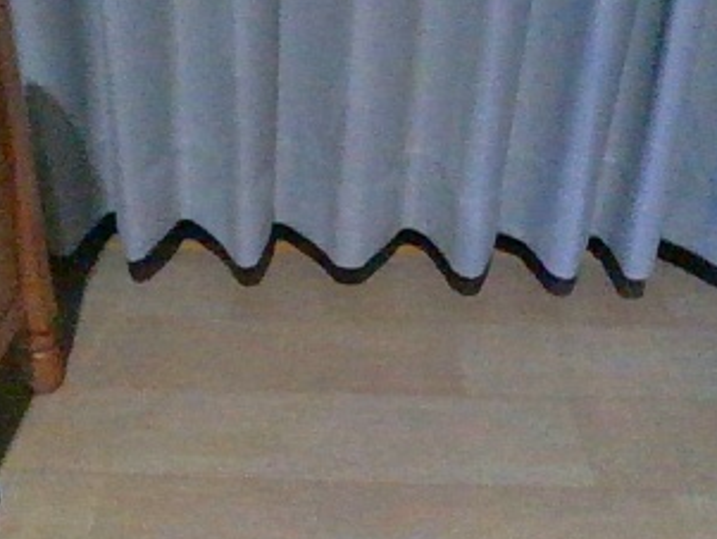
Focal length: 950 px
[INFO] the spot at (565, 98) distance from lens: 1.028 metres.
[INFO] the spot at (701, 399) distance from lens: 1.004 metres.
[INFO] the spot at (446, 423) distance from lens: 0.952 metres.
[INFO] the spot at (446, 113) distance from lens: 1.045 metres.
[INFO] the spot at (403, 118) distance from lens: 1.052 metres.
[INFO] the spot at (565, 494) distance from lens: 0.873 metres.
